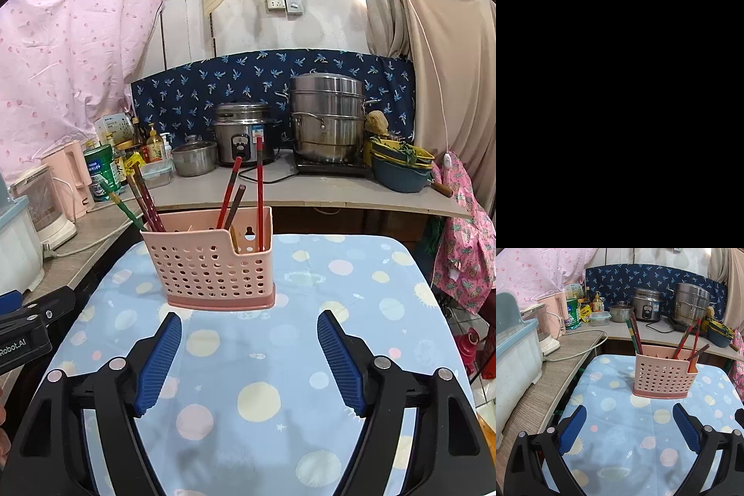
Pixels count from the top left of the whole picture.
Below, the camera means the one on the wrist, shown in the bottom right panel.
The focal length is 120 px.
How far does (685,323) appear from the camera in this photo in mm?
687

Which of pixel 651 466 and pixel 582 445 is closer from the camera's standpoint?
pixel 651 466

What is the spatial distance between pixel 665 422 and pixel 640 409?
0.08m

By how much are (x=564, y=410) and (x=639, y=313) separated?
2.590ft

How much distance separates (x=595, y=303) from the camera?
0.85 m

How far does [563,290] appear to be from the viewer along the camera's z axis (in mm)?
718

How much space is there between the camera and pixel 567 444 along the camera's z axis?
0.07 m

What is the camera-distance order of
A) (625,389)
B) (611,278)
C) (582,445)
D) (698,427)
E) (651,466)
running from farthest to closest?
(611,278), (625,389), (582,445), (651,466), (698,427)

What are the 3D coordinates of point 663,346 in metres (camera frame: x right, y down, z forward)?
(0.239, -0.142, 0.603)

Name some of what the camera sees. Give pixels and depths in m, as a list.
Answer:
- blue tablecloth [620, 441]: 0.250 m

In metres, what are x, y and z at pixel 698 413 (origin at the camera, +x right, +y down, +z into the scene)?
(0.242, 0.129, 0.287)

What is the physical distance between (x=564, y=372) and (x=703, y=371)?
56.6cm

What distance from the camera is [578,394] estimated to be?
1.191 ft

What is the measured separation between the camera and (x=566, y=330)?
2.111ft

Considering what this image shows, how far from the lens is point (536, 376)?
29.8 cm

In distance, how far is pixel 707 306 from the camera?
1.838ft

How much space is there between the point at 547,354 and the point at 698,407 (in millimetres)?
597

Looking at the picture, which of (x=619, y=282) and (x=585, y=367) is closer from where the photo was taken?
(x=585, y=367)
